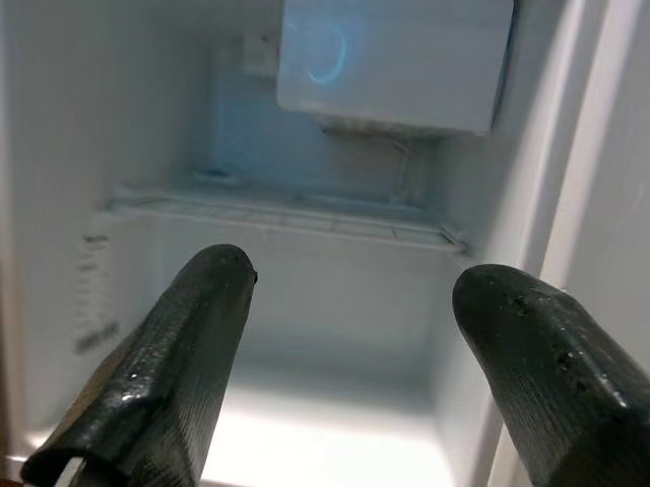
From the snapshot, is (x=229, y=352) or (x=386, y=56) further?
(x=386, y=56)

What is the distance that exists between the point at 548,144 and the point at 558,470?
9.13 inches

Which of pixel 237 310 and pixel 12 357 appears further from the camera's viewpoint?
pixel 12 357

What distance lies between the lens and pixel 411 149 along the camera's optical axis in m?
0.56

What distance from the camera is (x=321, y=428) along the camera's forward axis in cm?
38.8

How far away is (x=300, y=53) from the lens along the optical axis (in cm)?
33.2

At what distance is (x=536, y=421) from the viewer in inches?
2.73

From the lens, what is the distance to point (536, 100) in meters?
0.27

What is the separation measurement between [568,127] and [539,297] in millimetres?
207

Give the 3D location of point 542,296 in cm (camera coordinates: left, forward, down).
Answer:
(-3.9, 7.4, 1.1)

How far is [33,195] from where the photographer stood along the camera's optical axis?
0.30 meters

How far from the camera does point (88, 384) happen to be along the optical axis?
59 mm

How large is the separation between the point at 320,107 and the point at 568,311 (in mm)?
300

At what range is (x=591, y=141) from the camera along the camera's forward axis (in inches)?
8.41

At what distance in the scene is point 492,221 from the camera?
32.2cm

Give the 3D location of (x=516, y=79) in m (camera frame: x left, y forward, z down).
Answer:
(-0.141, 0.303, -0.117)

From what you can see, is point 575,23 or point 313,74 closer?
point 575,23

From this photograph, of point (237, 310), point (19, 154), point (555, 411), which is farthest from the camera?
point (19, 154)

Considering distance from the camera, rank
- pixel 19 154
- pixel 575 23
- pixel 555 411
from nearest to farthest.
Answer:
1. pixel 555 411
2. pixel 575 23
3. pixel 19 154

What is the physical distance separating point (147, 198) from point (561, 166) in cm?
38.4

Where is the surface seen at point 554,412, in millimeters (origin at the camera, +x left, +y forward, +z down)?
(-36, 65, 28)

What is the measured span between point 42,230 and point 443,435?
1.237ft
